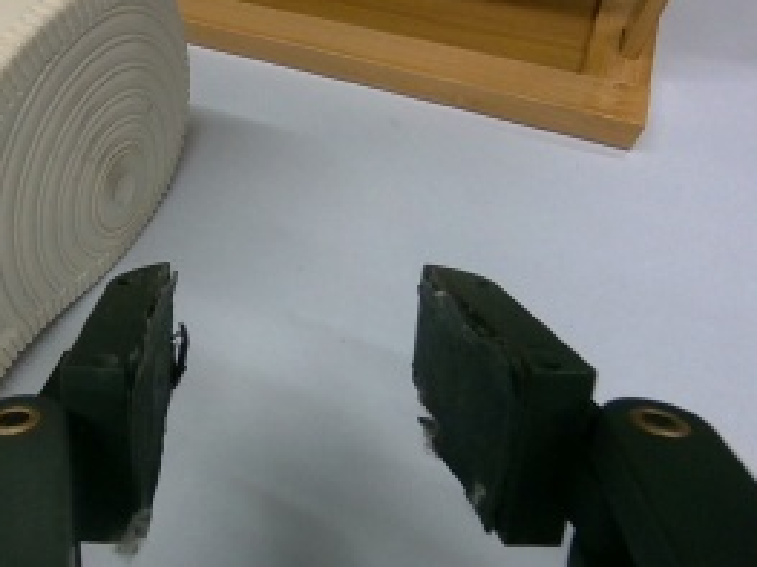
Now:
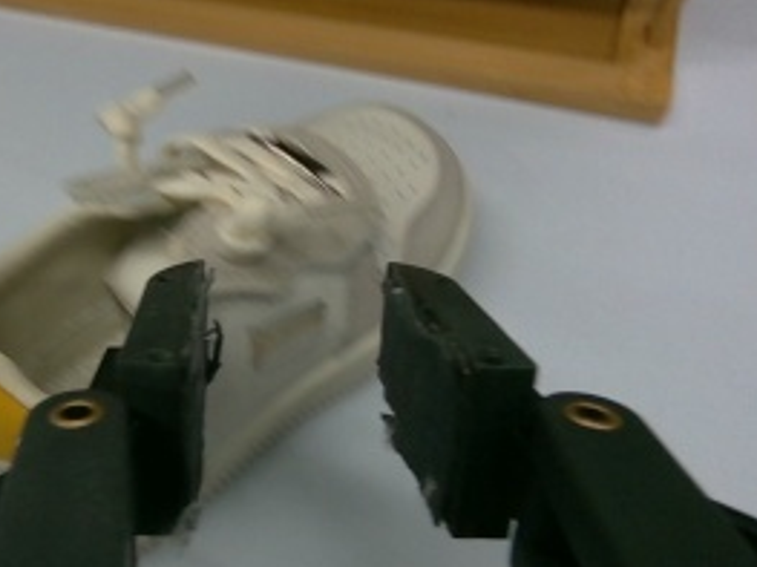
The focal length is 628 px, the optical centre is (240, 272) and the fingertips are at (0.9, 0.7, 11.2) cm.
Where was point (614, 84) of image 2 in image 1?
[583, 97]
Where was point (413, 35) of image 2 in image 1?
[357, 29]
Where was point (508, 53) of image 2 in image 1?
[464, 55]
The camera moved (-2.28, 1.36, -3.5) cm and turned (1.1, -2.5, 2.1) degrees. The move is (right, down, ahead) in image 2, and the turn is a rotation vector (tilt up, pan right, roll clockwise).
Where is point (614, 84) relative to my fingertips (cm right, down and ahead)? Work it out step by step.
In image 1: (583, 97)
Lens distortion: small
Corrected for the turn = (583, 97) rotated by (-1.1, 2.5, -2.1) degrees = (611, 93)
Shift in y = 93 − 84 = 9 px, too small to triangulate
Depth ≈ 22.4 cm
Right of the camera ≈ 13.5 cm
Down from the camera ≈ -6.8 cm
From the fingertips = (right, down, depth) − fingertips = (13.5, -6.8, 22.4) − (0.9, 0.7, 11.2) = (12.6, -7.5, 11.2) cm
If I closed now, would that point be between the fingertips? no
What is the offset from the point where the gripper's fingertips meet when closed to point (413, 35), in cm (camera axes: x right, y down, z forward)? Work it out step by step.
In image 1: (357, 29)
Lens distortion: small
Corrected for the turn = (357, 29) rotated by (-1.1, 2.5, -2.1) degrees = (376, 36)
Shift in x = 376 − 413 = -37 px
Pixels from centre = 376 − 240 = 136 px
Depth = (focal length × move right − pixels from centre × move ahead) ÷ shift = (628 × (-2.28) − 136 × (-3.5)) ÷ (-37) = (-1431.84 − (-476)) ÷ (-37) = -955.84 ÷ (-37) = 25.8 cm
Right of the camera = (x − centre x) × depth ÷ focal length = (413 − 240) × 25.8 ÷ 628 = 7.1 cm
Down from the camera = (y − centre y) × depth ÷ focal length = (35 − 272) × 25.8 ÷ 628 = -9.7 cm
From the fingertips = (right, down, depth) − fingertips = (7.1, -9.7, 25.8) − (0.9, 0.7, 11.2) = (6.2, -10.4, 14.6) cm
If I closed now, would that point be between the fingertips? no
